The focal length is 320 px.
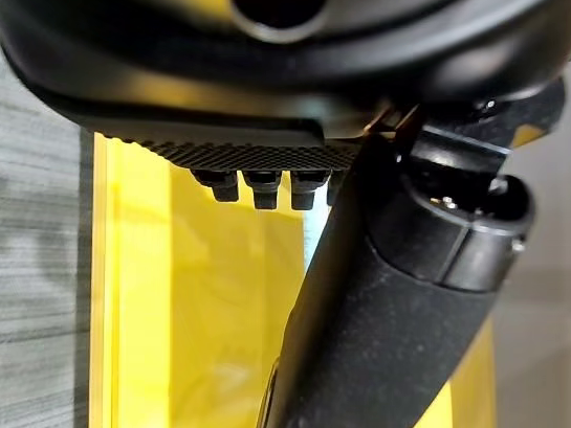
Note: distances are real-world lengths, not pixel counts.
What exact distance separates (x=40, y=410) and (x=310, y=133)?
0.67m

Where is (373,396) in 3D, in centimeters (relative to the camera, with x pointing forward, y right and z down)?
(8.4, 2.4, 5.0)

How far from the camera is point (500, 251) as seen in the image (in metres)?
0.06

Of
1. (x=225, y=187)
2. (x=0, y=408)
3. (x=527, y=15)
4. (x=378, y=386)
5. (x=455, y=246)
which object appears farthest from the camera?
(x=0, y=408)

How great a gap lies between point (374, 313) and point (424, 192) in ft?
0.09

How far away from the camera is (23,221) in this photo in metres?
0.51

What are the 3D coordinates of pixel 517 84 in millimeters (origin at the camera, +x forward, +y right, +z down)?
(48, 35, -20)

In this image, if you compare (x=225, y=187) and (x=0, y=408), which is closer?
(x=225, y=187)

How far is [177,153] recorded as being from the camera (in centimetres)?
8.7

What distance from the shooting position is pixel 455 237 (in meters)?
0.06

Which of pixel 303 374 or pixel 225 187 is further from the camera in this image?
pixel 225 187

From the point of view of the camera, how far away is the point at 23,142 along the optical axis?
0.53 metres

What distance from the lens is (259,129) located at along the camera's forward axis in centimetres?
6.1

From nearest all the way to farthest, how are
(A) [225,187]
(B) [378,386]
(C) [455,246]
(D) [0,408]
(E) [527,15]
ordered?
(E) [527,15] < (C) [455,246] < (B) [378,386] < (A) [225,187] < (D) [0,408]

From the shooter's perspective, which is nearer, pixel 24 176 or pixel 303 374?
pixel 303 374

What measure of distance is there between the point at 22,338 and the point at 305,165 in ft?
2.01

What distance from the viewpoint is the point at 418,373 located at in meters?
0.08

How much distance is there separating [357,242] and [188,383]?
20.48 inches

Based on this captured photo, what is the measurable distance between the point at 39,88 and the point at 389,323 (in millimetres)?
80

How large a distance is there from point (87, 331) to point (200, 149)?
24.30 inches

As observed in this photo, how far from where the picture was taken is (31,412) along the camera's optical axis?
0.49 metres

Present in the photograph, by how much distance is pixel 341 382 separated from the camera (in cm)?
8.3

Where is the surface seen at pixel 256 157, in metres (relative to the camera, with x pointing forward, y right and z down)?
(0.087, -0.008, -0.015)
